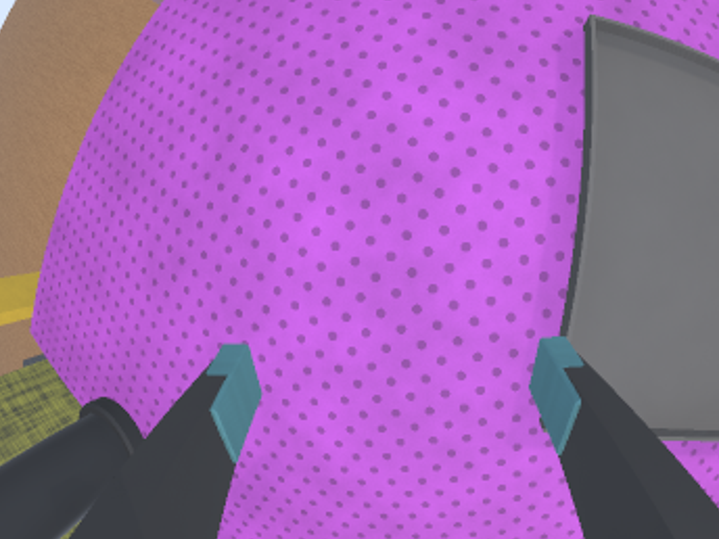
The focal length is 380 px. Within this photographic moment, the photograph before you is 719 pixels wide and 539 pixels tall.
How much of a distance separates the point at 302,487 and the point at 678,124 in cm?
34.9

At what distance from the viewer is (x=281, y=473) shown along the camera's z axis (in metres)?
0.243

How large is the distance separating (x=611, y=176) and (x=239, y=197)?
222 millimetres

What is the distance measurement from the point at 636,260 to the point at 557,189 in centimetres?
6.1

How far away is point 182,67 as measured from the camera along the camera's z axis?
24.0 centimetres

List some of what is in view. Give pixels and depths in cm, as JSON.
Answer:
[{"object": "tray", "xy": [690, 237], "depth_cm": 16.1}]

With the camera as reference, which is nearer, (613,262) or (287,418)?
(613,262)

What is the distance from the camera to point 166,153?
0.810ft

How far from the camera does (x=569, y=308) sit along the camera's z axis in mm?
178

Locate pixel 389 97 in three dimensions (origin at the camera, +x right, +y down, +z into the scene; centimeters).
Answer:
(1.5, -10.0, 20.5)

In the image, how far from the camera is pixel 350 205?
0.215 m

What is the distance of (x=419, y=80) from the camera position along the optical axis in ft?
0.656

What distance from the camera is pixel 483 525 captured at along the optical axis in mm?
208

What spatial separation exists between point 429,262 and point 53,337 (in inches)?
15.05

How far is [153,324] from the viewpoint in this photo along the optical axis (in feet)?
0.855

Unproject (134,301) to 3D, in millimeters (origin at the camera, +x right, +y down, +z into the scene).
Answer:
(-179, 21, 265)
